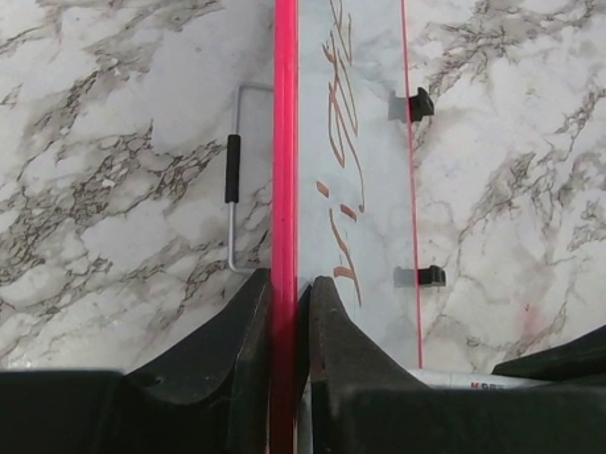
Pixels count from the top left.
<question>Estimate, in the real 3D scene, the distance from the point at (470,34) to the point at (102,206). Use cm. Reply in plain English.</question>
<answer>The point at (470,34) and the point at (102,206) are 38.5 cm apart.</answer>
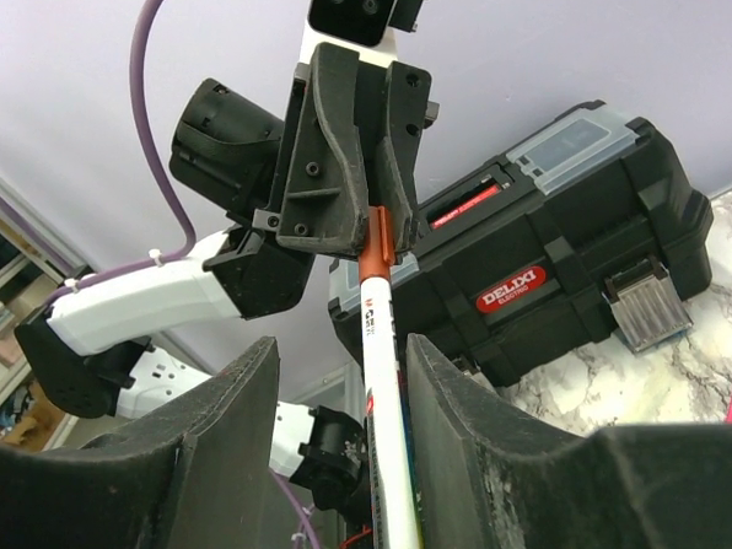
<question>Estimate, in the real 3D scene, the distance from the point at (281,11) to the point at (275,292). Use cm. Reply in plain English.</question>
<answer>The point at (281,11) and the point at (275,292) are 38.9 cm apart.</answer>
